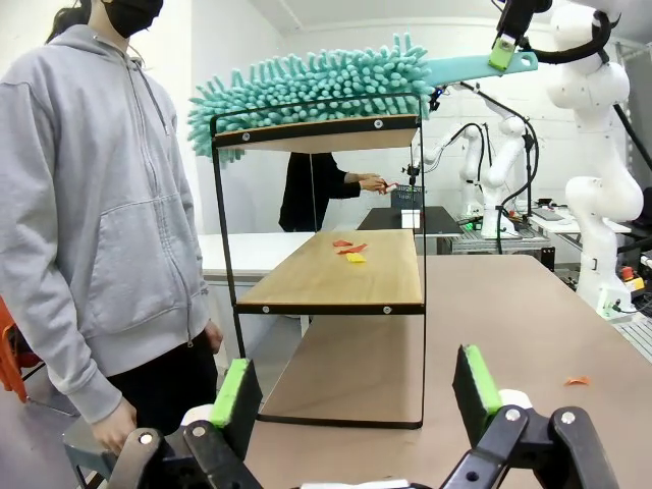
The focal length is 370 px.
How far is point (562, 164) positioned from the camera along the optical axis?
3.279 m

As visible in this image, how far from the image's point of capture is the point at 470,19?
315.3cm

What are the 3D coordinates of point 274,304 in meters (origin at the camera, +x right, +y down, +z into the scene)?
(-0.053, 0.055, 0.374)

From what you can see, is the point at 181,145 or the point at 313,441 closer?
the point at 313,441

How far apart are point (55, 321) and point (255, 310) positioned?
0.869 feet

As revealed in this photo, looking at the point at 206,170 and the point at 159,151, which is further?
the point at 206,170

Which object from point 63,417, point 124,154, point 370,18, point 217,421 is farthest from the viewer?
point 370,18

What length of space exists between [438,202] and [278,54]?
2.217m

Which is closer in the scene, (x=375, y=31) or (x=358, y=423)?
(x=358, y=423)

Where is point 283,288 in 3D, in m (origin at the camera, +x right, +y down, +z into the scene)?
(-0.048, 0.044, 0.416)

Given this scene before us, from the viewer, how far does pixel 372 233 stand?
0.678 m

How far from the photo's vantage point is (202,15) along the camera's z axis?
1899 mm

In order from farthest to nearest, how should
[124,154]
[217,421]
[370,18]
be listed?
1. [370,18]
2. [124,154]
3. [217,421]

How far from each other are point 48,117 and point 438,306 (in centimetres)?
75.6

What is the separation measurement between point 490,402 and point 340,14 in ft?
12.919

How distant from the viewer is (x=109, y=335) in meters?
0.479

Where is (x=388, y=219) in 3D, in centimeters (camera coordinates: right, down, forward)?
(39.3, -19.3, 228.9)

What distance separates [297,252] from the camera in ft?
1.906

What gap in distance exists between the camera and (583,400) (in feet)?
1.207

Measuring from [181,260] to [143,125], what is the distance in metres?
0.246

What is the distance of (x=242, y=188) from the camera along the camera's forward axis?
2592 millimetres

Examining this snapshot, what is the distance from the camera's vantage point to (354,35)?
11.143ft

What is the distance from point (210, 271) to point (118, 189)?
0.731 meters
